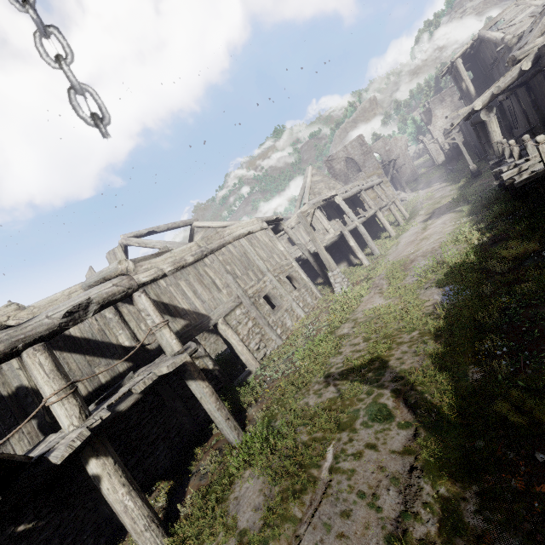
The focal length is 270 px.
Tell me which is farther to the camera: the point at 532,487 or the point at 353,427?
the point at 353,427

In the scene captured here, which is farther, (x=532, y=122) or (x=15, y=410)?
(x=532, y=122)

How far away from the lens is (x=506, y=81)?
1149cm

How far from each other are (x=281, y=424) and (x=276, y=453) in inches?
31.7

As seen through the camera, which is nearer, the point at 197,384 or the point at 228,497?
the point at 228,497

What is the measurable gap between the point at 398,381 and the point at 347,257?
1612 centimetres

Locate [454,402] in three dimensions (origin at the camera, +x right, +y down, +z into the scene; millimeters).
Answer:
(2783, 1988, 4172)

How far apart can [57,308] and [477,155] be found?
4814 cm

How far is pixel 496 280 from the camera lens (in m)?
7.04

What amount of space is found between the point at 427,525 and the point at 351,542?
0.88 metres

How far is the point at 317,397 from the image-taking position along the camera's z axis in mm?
6336

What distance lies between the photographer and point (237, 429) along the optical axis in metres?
6.71

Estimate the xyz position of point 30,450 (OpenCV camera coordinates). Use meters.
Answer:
(-4.97, 3.64, 5.59)

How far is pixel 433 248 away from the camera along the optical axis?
12305 millimetres

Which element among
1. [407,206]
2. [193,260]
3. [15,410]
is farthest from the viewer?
[407,206]

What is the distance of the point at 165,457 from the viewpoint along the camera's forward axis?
738 centimetres

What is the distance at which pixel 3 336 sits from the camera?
4816mm

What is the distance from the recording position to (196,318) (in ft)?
32.9

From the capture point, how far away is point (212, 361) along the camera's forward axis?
9.54m

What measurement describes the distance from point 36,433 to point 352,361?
748 cm

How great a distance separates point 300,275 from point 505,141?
10.5 meters

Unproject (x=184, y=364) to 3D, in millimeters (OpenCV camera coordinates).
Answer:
(-2159, 2264, 6676)

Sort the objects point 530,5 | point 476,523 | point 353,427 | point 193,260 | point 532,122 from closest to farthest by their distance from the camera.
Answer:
point 476,523 < point 353,427 < point 193,260 < point 532,122 < point 530,5
